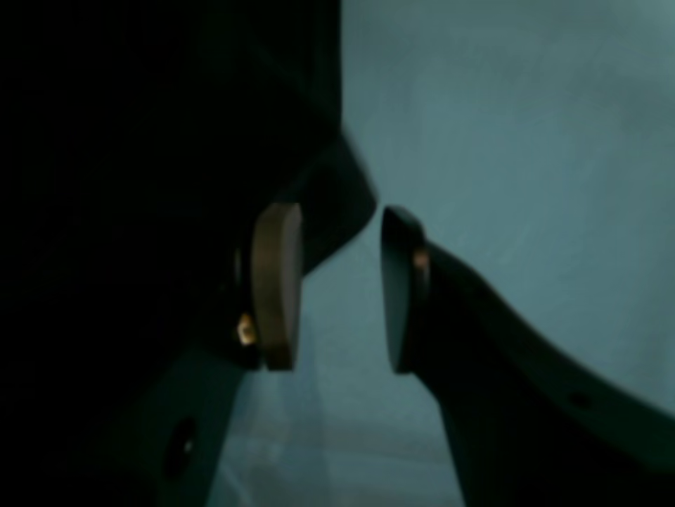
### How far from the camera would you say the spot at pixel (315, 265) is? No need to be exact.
~7 inches

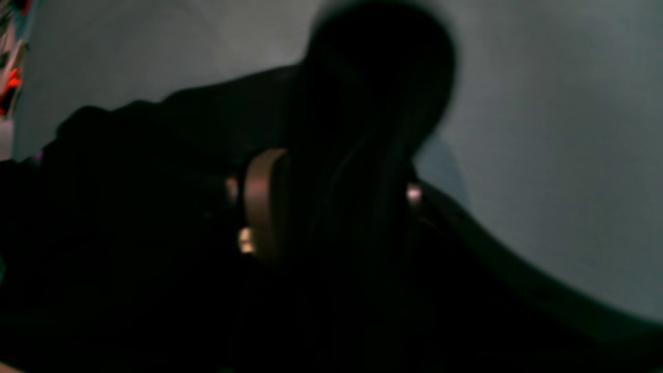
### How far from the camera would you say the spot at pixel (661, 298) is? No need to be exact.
~4 inches

